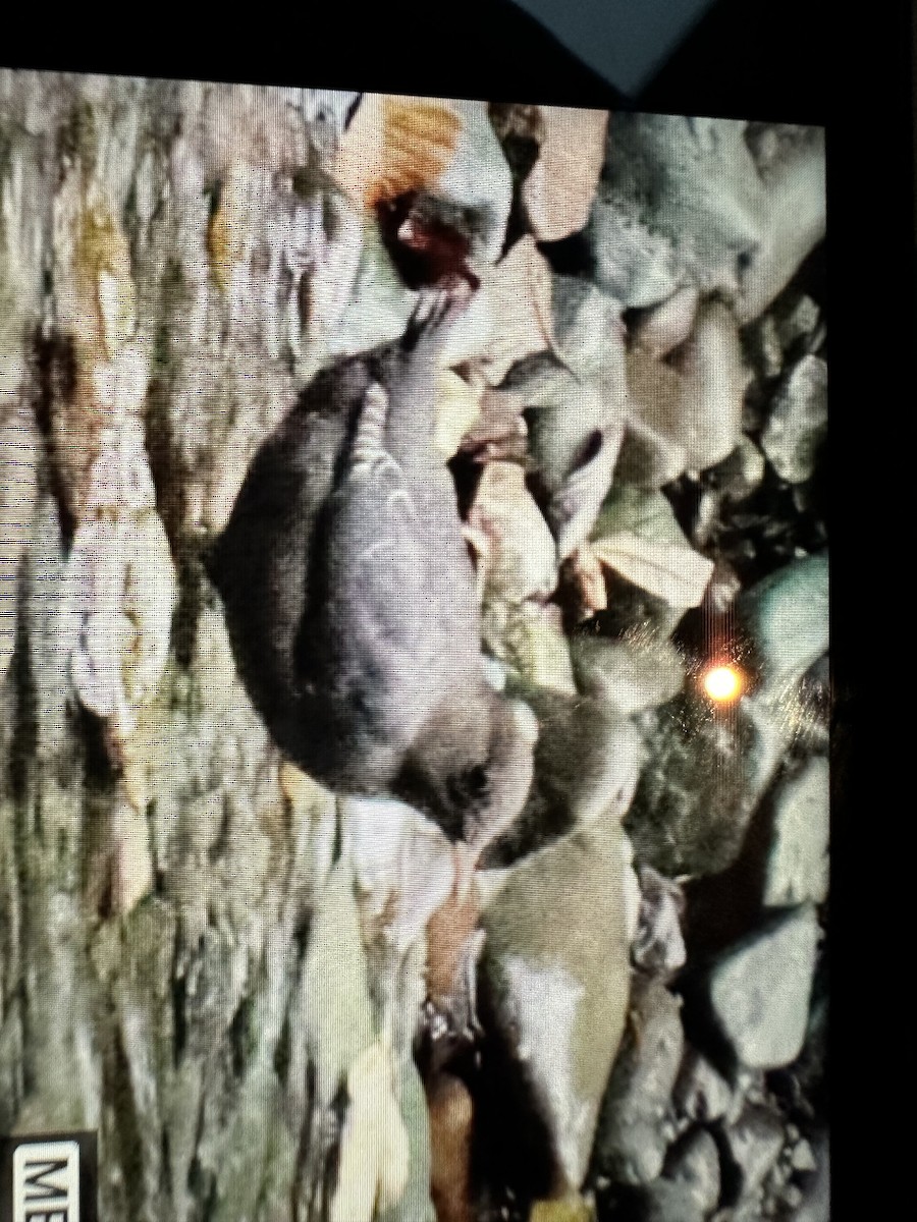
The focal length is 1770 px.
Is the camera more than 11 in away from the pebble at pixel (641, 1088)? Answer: Yes
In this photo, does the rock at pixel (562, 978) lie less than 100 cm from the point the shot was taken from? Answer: Yes
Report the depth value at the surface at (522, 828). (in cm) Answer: 48.9
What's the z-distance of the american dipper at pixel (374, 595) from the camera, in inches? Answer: 19.1
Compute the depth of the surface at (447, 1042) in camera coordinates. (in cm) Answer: 48.3
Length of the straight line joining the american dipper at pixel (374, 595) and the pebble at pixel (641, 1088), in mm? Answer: 155
